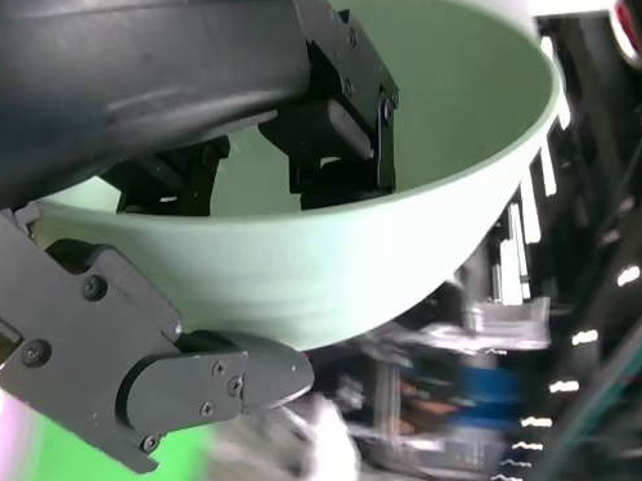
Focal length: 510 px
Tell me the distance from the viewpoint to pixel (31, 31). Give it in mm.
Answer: It's 63 millimetres away.
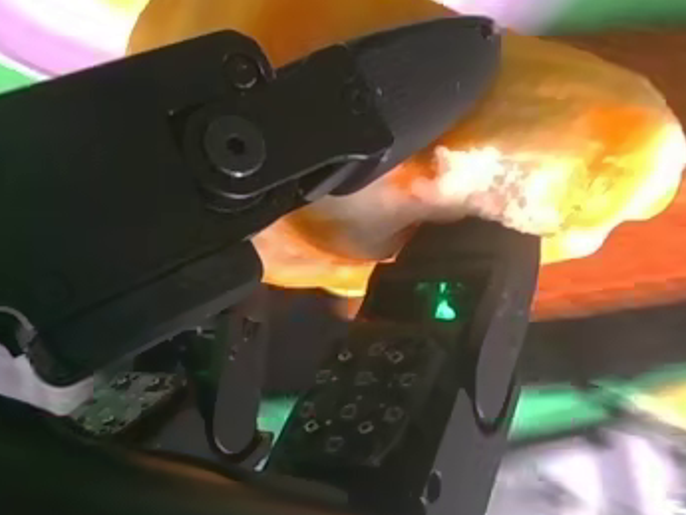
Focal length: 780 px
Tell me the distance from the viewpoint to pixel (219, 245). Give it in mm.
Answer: It's 82 millimetres away.
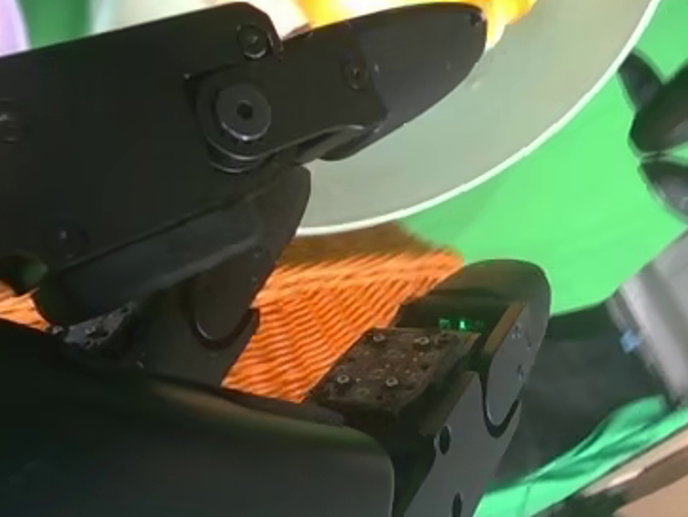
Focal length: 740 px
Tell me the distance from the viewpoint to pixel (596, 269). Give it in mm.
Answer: It's 720 millimetres away.
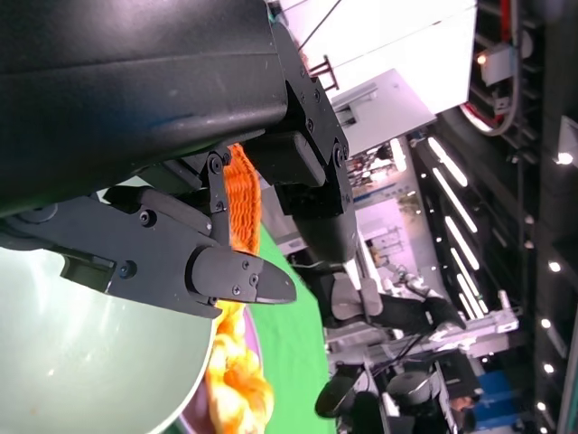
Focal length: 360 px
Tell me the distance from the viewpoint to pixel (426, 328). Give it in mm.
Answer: It's 2128 millimetres away.
